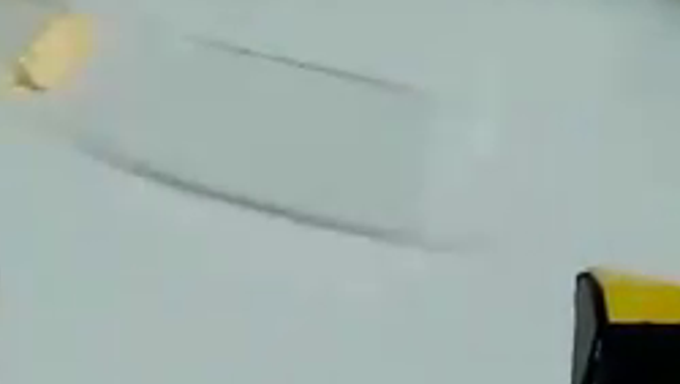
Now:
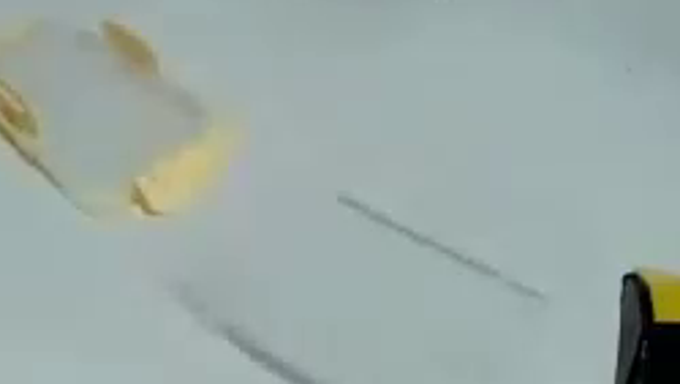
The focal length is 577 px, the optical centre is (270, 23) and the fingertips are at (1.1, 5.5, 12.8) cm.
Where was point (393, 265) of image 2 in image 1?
[274, 88]
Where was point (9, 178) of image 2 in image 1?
out of view
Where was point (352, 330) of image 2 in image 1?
[251, 145]
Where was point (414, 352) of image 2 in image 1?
[315, 152]
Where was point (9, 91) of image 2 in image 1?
out of view
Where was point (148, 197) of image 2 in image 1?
[32, 76]
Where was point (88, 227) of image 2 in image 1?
out of view
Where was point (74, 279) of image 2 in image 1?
out of view
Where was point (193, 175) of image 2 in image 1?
[70, 51]
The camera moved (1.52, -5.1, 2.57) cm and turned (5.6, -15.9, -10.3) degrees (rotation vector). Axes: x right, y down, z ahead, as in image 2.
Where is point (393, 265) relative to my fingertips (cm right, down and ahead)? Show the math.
In image 1: (274, 88)
Lens distortion: too large to triangulate
Depth ≈ 27.8 cm
Right of the camera ≈ 6.4 cm
Down from the camera ≈ 12.6 cm
Offset = (right, down, depth) - fingertips = (6.4, 12.6, 27.8) - (1.1, 5.5, 12.8) = (5.3, 7.1, 15.0) cm
Is that point where the fingertips would close? no
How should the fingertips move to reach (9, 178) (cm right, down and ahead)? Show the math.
In image 1: out of view, so can't triangulate
Depth ≈ 29.8 cm
Right of the camera ≈ -14.9 cm
Down from the camera ≈ 8.9 cm
Offset = (right, down, depth) - fingertips = (-14.9, 8.9, 29.8) - (1.1, 5.5, 12.8) = (-16.0, 3.4, 17.0) cm
Is that point where the fingertips would close? no
